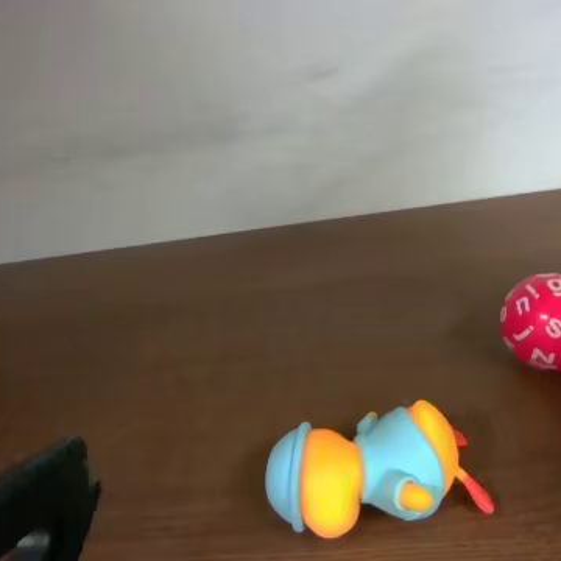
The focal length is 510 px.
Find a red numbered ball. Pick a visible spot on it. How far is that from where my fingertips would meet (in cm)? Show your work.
Where the fingertips would meet: at (335, 460), depth ≈ 9.5 cm
Red numbered ball: at (550, 310), depth ≈ 31.8 cm
Ahead = object depth - fingertip depth = 31.8 - 9.5 = 22.3 cm
Right of the fingertips ≈ 13.3 cm
Down from the fingertips ≈ -1.5 cm
Straight-line distance = √(ahead² + right² + down²) = √(22.3² + 13.3² + (-1.5)²) = 26.0 cm
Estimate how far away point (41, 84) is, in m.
0.58
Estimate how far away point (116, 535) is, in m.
0.28
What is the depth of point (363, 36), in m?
0.54
